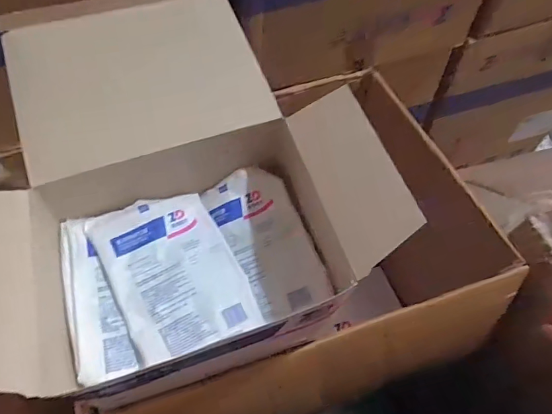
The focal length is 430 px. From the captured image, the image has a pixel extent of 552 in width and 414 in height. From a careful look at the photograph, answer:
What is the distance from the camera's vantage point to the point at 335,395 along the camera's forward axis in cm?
87.9

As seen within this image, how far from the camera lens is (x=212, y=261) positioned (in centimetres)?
45.6

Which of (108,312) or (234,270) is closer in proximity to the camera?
(108,312)

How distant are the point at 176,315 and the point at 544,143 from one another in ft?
4.25

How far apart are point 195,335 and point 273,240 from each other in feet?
0.44

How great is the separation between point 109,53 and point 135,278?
0.884 ft

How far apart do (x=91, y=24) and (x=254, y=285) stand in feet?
1.16

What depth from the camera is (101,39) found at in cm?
48.8

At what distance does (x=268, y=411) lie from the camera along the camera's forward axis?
0.89 metres

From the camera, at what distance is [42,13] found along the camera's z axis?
45.5cm

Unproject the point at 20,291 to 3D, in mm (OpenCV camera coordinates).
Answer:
(-214, 70, 340)

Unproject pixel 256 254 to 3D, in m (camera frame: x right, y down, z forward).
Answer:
(-0.022, 0.053, 0.476)

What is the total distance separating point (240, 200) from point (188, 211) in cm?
6.3

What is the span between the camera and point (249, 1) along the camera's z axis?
1.920ft

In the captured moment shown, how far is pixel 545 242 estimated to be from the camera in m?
0.58

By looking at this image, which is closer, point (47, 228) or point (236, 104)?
point (47, 228)

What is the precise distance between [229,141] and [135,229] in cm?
16.1

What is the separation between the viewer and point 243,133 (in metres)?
0.52

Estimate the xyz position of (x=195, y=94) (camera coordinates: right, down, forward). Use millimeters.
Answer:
(-101, -140, 526)

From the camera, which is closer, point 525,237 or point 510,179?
point 525,237

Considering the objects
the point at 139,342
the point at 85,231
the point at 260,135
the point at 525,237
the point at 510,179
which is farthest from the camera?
the point at 510,179

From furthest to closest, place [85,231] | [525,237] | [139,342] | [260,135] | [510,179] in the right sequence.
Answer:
[510,179] → [525,237] → [260,135] → [85,231] → [139,342]

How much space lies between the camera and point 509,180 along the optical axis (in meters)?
1.29
